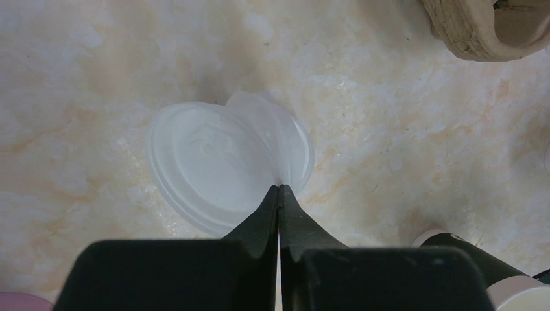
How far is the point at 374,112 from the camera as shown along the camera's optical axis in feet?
0.879

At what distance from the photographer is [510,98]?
293 mm

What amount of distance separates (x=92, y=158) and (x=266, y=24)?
0.182 metres

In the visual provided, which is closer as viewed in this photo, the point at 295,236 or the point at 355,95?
the point at 295,236

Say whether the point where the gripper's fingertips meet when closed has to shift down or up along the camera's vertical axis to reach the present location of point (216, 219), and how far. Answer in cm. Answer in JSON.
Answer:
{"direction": "down", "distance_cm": 2.2}

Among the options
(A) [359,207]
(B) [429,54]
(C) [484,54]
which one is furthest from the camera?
(A) [359,207]

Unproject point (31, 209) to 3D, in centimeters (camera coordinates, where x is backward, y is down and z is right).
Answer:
(-23.3, 4.6, -20.9)

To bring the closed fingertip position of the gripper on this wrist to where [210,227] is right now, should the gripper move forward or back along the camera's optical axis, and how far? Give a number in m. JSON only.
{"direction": "forward", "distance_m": 0.033}

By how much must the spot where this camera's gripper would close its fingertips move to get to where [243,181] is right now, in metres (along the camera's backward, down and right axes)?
(-0.024, -0.004, -0.022)

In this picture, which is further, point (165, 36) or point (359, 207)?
point (359, 207)

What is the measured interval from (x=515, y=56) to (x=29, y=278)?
432 millimetres

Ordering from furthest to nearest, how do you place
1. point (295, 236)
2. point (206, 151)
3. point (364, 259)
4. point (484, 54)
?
point (484, 54) → point (206, 151) → point (295, 236) → point (364, 259)

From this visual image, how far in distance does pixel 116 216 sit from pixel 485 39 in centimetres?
31.9

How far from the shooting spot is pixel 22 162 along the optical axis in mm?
222

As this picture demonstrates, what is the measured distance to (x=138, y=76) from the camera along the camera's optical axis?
220 mm

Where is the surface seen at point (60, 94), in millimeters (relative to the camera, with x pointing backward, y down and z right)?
(-214, -47, -169)

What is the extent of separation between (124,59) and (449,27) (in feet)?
0.797

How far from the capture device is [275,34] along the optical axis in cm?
23.1

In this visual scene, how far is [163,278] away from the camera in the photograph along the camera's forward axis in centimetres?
3.1

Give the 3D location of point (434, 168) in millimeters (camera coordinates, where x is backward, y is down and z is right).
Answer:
(-300, 14, 166)

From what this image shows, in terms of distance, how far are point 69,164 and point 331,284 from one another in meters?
0.267

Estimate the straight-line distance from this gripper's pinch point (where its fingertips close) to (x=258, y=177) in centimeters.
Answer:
2.6

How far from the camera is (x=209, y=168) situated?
6.85 inches

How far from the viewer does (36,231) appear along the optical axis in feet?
0.785

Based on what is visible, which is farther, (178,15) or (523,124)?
(523,124)

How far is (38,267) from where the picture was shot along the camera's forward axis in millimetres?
248

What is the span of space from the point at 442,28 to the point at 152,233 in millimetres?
297
